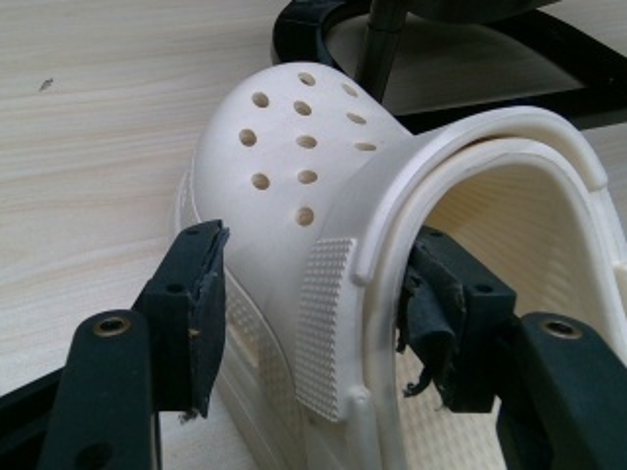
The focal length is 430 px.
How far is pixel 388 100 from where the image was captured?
0.300 m

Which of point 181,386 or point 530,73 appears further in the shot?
point 530,73

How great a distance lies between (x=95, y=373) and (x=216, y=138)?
0.382ft

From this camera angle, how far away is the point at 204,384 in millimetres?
80

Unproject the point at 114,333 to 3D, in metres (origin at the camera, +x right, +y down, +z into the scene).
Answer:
(-0.031, 0.016, 0.064)

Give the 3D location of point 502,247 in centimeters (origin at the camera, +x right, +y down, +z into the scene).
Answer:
(6.1, 0.4, 14.4)

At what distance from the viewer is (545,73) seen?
1.157ft

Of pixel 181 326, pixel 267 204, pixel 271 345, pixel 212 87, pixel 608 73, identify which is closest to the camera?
pixel 181 326

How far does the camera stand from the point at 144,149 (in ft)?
0.779

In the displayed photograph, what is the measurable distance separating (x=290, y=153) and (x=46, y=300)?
0.120 metres

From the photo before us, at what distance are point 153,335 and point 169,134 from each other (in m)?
0.204

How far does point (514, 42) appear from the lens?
0.384 metres

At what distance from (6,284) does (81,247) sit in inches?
1.33

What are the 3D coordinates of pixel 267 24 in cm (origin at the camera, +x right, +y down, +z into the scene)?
(-4.0, -17.9, 35.8)

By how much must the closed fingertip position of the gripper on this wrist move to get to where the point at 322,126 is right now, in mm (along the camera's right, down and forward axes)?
(4, -49, 50)

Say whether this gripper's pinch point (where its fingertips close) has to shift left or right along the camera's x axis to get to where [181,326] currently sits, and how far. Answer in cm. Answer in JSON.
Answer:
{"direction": "left", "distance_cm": 2.2}

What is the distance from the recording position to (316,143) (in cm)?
15.6

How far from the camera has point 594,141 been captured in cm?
29.9

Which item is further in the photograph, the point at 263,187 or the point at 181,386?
the point at 263,187

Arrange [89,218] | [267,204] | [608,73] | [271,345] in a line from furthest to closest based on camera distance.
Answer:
[608,73]
[89,218]
[267,204]
[271,345]

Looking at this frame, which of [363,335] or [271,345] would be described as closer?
[363,335]

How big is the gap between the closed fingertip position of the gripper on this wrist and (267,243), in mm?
16

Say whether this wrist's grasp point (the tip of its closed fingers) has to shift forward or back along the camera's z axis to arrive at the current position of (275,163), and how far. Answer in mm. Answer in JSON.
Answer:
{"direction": "forward", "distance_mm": 35}

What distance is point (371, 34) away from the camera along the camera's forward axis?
198 mm

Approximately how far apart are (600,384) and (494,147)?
55 millimetres

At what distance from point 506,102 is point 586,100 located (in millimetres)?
58

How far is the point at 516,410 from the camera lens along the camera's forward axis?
0.072 meters
